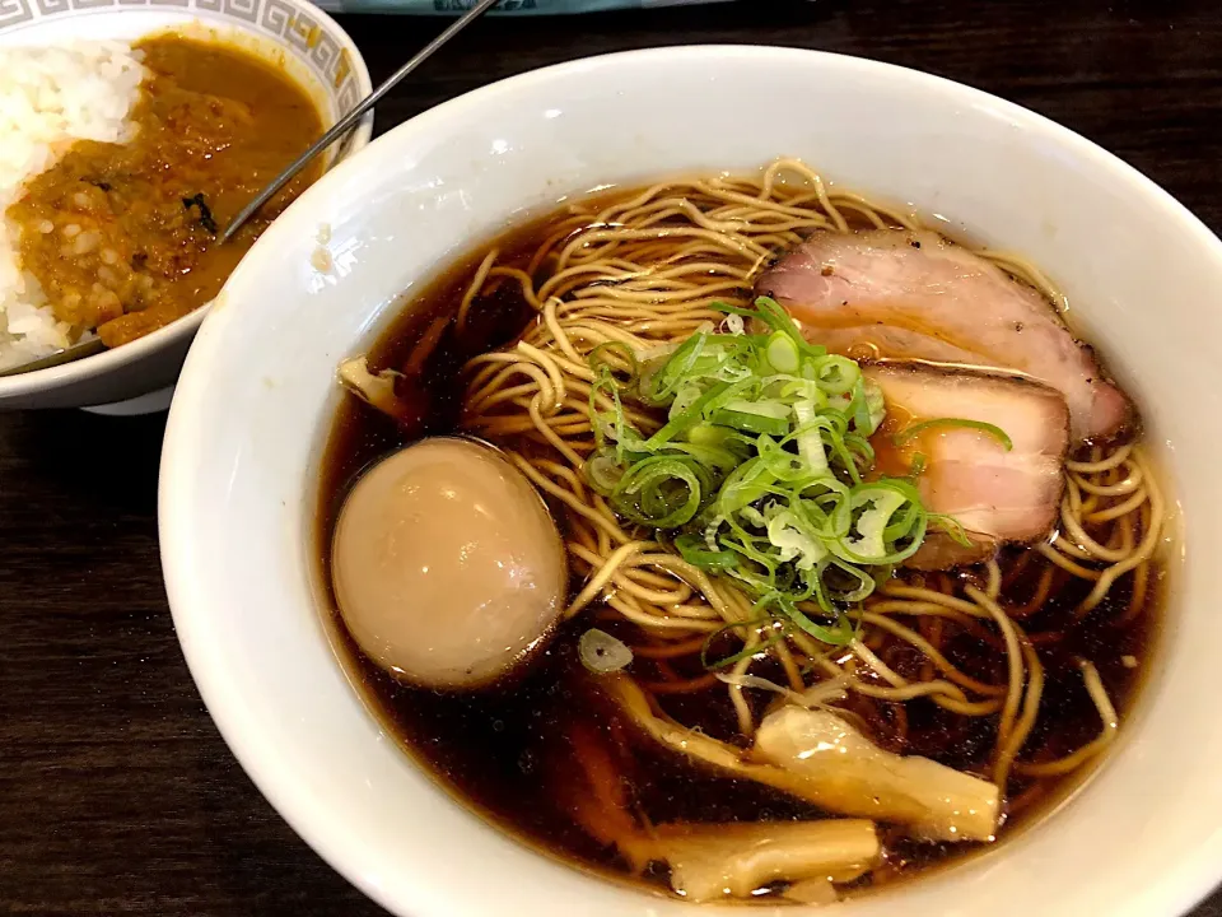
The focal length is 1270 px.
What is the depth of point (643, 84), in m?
0.273
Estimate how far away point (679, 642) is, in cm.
25.0
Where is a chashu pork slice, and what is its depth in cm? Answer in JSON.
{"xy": [940, 313], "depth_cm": 27.0}
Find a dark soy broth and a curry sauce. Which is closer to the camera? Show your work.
Dark soy broth: at (559, 692), depth: about 24.4 cm
Curry sauce: at (166, 191), depth: about 31.1 cm
Depths: 24.4 < 31.1
Closer to the camera: dark soy broth
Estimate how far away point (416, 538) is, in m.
0.236
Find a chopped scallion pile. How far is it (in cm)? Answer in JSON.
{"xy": [758, 465], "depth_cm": 23.3}
